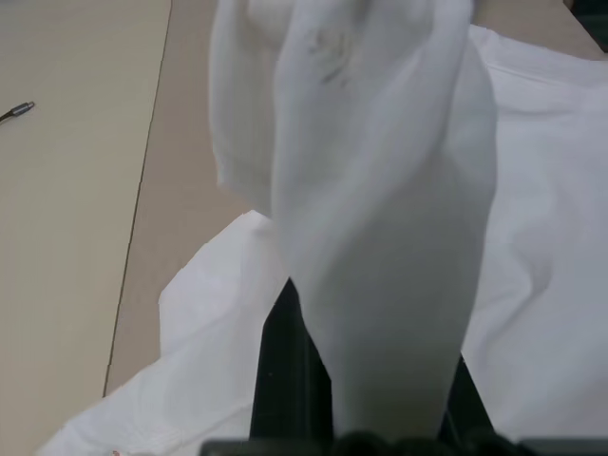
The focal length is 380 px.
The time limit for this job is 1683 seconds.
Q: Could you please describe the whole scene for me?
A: White fabric fills much of the view, with a raised, folded part close to the camera and the rest lying loosely below. Dark, pointed gripper parts are visible at the bottom, partly hidden by the fabric. Behind it are a tan area and a paler cream area separated by a thin dark line, with the end of a small dark cable or connector at the left edge.
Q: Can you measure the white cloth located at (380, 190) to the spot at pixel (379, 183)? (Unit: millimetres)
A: 1
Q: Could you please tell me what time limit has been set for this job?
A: The time limit for this job is 1683 seconds.
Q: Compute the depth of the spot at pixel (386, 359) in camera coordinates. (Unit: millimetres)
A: 69
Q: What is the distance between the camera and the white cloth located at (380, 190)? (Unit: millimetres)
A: 62
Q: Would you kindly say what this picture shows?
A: A close-up view from a gripper shows white fabric bunched up in front of the camera, with more of it spread over a flat surface below.
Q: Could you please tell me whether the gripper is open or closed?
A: Closed on some fabric, it appears
